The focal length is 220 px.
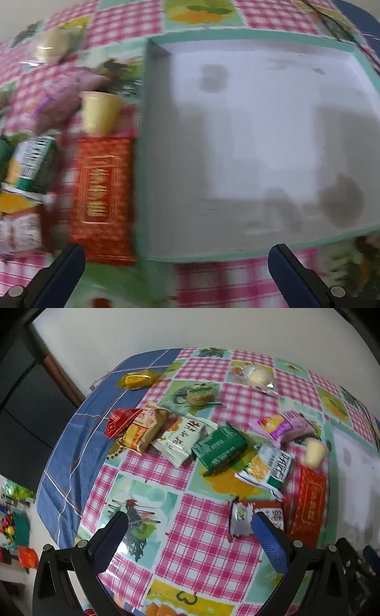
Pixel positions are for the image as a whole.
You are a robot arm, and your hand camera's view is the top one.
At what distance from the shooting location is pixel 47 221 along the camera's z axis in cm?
17.3

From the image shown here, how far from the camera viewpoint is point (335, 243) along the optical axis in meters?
0.15

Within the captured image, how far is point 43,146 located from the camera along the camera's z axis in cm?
18.5

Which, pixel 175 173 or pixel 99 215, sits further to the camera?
pixel 175 173

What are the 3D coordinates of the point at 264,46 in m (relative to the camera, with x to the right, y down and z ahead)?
(0.096, -0.138, 0.246)

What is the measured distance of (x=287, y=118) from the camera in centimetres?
20.8

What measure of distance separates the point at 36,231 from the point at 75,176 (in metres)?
0.07

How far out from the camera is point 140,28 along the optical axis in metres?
0.29

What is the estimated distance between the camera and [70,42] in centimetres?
27.7

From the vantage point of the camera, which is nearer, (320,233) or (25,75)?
(320,233)

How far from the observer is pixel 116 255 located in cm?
15.7

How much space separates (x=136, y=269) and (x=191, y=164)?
0.330 feet

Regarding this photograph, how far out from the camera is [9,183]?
0.17 m

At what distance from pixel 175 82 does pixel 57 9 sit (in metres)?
0.42

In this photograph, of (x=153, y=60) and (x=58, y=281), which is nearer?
(x=58, y=281)

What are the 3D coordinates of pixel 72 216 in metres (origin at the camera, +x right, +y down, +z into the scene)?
(-0.103, 0.053, 0.168)

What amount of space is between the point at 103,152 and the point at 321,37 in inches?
11.99
